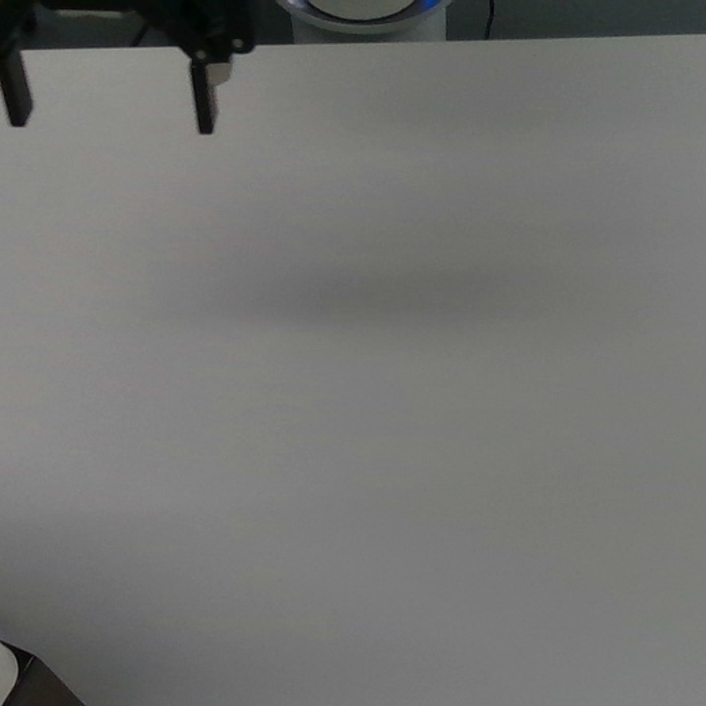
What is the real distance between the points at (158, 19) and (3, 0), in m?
0.07
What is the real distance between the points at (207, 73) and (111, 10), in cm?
5.1
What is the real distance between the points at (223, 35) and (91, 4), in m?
0.06
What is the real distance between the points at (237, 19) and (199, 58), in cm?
2.8
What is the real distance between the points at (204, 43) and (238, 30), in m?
0.02
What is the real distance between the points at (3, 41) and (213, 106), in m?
0.10
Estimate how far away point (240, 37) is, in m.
0.56
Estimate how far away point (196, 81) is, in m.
0.58
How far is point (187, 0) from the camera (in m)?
0.57
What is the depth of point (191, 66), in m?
0.58
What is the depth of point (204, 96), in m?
0.59
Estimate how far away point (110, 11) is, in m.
0.56
